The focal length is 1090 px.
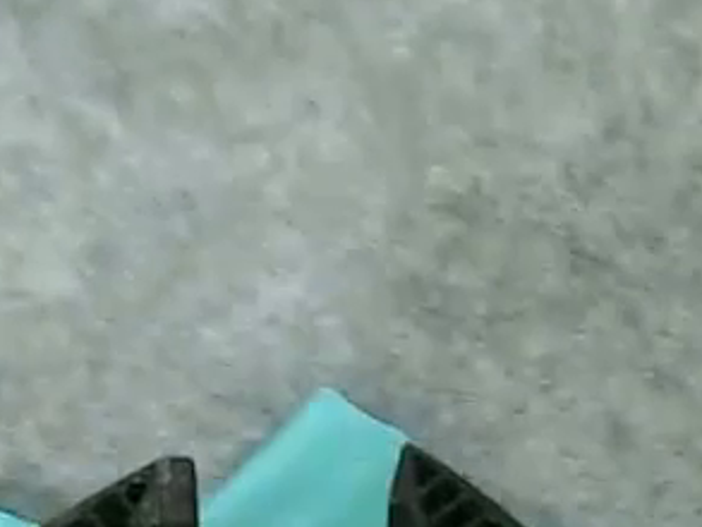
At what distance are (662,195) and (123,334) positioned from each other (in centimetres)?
9.4

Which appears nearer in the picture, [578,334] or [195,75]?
[195,75]

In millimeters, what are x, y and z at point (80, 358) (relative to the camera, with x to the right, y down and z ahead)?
(-44, 15, 174)

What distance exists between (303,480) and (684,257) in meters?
0.08

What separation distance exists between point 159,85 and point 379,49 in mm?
35

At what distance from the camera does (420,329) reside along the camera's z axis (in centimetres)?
18.7

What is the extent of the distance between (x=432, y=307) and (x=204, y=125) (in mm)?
50

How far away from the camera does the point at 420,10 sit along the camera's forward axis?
176mm

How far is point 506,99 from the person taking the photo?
18.2 centimetres

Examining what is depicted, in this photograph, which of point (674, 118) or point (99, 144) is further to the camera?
point (674, 118)

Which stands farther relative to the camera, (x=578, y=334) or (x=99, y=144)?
(x=578, y=334)

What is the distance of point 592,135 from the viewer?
187 mm

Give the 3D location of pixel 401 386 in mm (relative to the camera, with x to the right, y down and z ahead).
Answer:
(9, 21, 189)

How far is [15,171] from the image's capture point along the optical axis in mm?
165

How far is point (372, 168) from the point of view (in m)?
0.18

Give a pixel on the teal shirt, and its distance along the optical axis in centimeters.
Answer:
[322,434], 18.3 centimeters

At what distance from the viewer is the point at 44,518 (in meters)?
0.18

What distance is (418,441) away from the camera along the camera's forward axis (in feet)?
0.63
